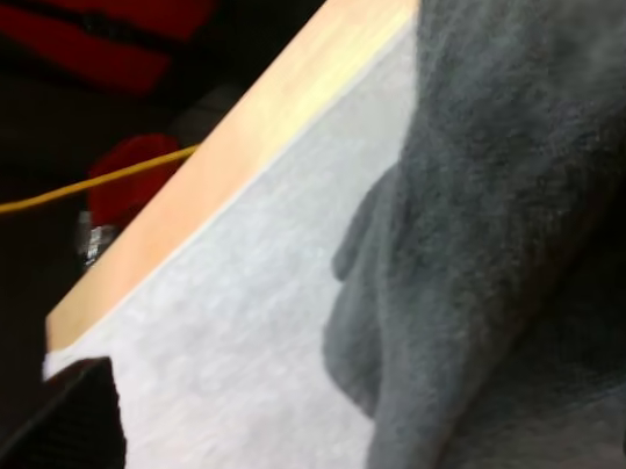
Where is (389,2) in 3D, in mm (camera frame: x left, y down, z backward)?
(-42, -128, -392)

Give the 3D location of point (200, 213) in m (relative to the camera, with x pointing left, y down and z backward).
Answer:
(0.089, -0.017, -0.563)

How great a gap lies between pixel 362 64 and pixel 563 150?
0.245 meters

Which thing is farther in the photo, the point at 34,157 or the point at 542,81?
the point at 34,157

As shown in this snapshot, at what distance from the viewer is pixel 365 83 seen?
1.329 feet

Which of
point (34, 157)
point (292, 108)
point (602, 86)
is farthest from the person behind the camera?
point (34, 157)

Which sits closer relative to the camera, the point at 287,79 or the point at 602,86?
the point at 602,86

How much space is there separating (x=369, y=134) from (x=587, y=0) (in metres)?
0.224

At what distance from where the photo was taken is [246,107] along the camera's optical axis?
512 mm

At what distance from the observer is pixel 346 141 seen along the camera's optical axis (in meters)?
0.416

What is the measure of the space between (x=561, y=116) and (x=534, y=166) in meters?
0.014

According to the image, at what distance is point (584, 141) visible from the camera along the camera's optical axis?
17.5cm

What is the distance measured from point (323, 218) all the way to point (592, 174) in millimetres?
261

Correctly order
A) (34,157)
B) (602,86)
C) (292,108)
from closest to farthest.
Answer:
(602,86) < (292,108) < (34,157)

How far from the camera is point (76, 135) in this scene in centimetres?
109.1

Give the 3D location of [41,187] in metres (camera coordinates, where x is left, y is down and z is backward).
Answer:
(0.390, -0.068, -1.037)

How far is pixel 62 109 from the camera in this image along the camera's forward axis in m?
1.099

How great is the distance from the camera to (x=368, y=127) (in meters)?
0.400

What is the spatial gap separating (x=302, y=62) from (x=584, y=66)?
303 mm

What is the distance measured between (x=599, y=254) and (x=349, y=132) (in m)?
0.221

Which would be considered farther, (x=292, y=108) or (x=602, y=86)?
(x=292, y=108)

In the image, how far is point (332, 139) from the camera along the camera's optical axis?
0.428m

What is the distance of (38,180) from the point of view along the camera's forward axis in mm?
1041
